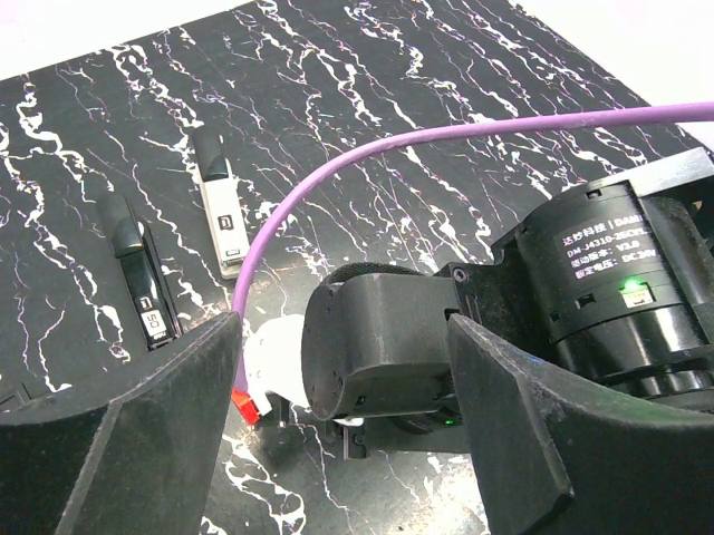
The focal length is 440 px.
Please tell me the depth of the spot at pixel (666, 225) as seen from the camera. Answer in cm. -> Its depth is about 14.0 cm.
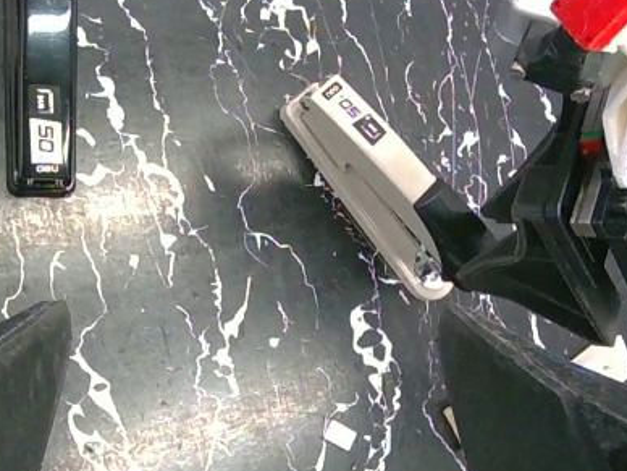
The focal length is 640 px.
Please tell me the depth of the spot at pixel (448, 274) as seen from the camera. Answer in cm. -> Its depth is about 34.9 cm.
